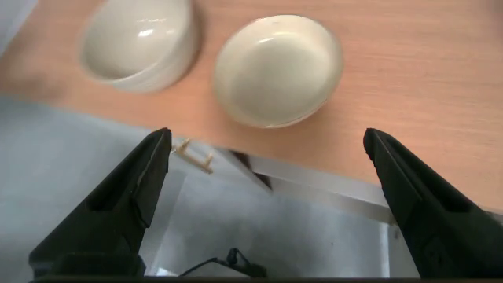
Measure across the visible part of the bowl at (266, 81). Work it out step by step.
Actual size ≈ 15.1 cm
Opposite edges: (231, 116), (322, 26)
Size in the image = √((322 − 231)² + (116 − 26)²) = 128 px
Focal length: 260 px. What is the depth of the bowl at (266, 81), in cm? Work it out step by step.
Depth = focal length × actual size / size in the image = 260 × 15.1 / 128 = 30.7 cm
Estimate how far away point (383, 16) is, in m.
0.33
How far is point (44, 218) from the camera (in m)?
0.60
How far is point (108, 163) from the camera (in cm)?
72.0
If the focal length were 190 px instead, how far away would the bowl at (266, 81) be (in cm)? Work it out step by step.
Depth = focal length × actual size / size in the image = 190 × 15.1 / 128 = 22.4 cm
